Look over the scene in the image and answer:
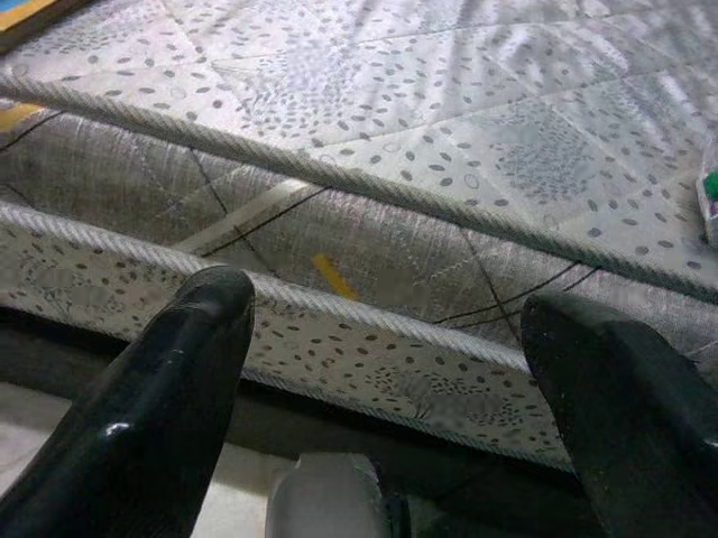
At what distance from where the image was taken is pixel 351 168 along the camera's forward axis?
0.784ft

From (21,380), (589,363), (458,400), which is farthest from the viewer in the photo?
(21,380)

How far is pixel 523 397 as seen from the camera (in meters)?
0.283

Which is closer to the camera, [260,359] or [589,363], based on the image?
[589,363]

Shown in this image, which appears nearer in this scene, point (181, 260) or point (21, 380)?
point (181, 260)

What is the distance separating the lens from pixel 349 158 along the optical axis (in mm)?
243

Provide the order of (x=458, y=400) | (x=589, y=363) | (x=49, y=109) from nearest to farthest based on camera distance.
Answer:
(x=589, y=363), (x=49, y=109), (x=458, y=400)

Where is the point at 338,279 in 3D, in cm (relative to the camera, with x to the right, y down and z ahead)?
(-1.3, 0.6, 24.4)

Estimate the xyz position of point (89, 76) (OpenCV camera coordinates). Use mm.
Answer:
(-149, -105, 248)

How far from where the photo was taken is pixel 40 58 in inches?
9.82

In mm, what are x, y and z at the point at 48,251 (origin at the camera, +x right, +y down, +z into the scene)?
(-191, -11, 276)

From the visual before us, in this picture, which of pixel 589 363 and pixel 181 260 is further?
pixel 181 260

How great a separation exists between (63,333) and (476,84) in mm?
367

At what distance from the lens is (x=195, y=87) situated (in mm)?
258

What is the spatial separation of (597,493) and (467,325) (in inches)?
6.81

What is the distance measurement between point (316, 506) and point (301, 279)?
0.115 m

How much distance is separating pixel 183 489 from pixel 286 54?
289mm

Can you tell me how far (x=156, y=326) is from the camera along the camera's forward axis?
0.232 ft

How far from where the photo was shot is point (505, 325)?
0.240m

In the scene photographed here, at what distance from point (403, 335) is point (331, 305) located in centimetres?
4.3

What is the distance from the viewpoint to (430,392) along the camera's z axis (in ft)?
1.011

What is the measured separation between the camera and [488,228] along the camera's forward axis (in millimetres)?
230

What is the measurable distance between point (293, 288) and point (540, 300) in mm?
172
